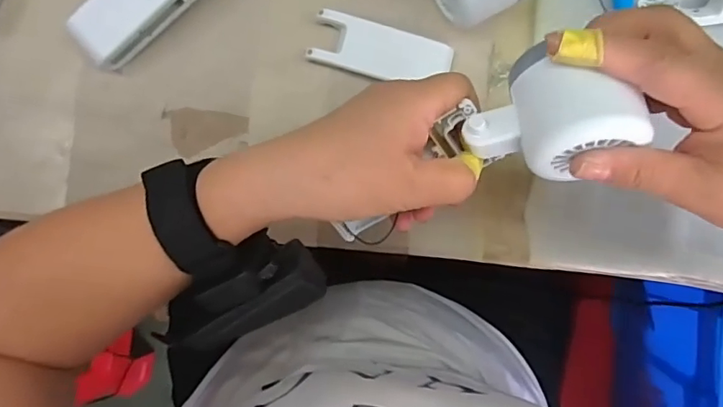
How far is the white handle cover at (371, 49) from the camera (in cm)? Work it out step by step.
Edge pixels: (317, 20), (453, 58)
Real size ≈ 10.2 cm
Size in pixels = √((453 - 317)² + (58 - 20)²) = 141 px
Focal length ≈ 520 px
Distance from the camera = focal length × real size / size in pixels = 520 × 10.2 / 141 = 37.6 cm
